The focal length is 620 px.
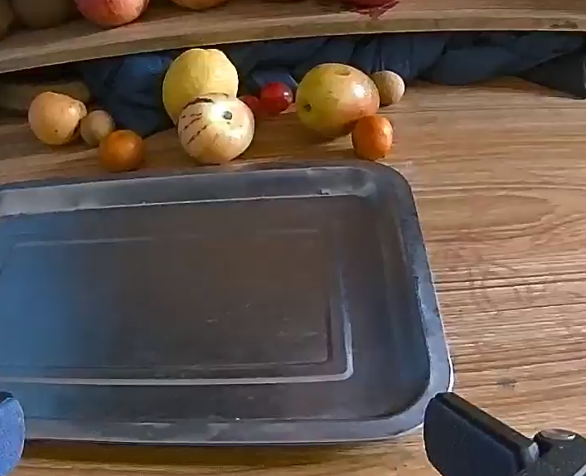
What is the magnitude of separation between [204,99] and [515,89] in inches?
10.28

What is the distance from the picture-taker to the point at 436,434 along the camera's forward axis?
0.12 metres

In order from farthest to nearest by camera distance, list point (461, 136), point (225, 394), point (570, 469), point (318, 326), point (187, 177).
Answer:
point (461, 136)
point (187, 177)
point (318, 326)
point (225, 394)
point (570, 469)

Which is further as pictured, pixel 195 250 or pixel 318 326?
pixel 195 250

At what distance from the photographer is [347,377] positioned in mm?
287

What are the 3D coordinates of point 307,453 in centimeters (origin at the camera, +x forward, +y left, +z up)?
(25.5, -0.8, -9.2)

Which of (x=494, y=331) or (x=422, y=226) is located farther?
(x=422, y=226)

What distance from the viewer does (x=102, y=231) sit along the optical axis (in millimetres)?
381

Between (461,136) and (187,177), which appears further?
(461,136)

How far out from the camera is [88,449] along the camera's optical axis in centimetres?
26.1

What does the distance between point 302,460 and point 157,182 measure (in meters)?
0.22

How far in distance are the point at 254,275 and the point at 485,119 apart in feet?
0.76

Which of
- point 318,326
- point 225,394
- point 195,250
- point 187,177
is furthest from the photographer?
point 187,177

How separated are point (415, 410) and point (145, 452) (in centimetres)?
12.0

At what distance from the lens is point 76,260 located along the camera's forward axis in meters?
0.36

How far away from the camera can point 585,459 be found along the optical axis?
82 millimetres

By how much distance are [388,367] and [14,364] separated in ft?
0.63

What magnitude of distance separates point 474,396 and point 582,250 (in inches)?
4.98

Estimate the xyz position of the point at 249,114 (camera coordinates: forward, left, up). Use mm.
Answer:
(423, 29, 85)

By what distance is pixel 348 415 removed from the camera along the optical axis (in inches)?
10.63

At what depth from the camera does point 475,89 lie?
490 millimetres

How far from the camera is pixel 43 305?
335mm

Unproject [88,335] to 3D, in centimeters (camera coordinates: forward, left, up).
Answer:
(31.5, 10.8, -5.2)
